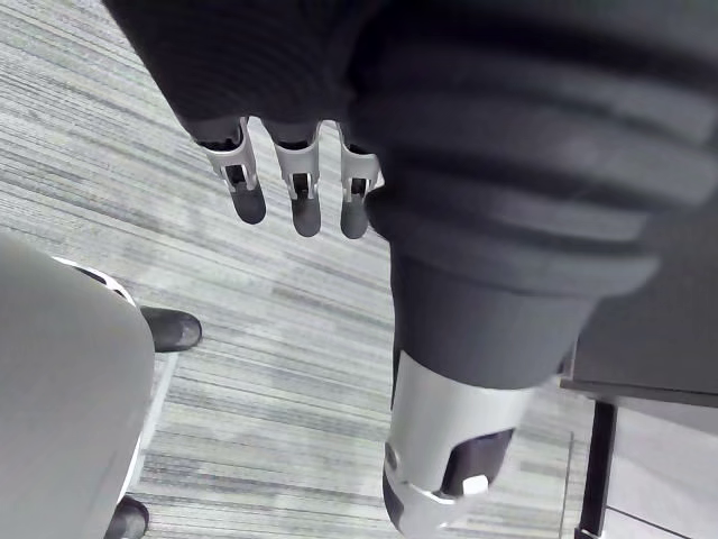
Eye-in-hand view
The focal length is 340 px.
Input: Say how much deeper the spot at pixel (370, 472) sits than the spot at pixel (95, 85). Measure in cm.
Output: 13.2 cm
Input: Depth estimate for the spot at pixel (223, 249), please. Measure in cm.
Output: 60.1 cm
Input: Give me the depth of the spot at pixel (226, 355). Measure in cm.
Output: 59.1 cm
Input: Please give distance of the spot at pixel (226, 355) from the spot at pixel (370, 472). Measure in cm.
Output: 37.2 cm
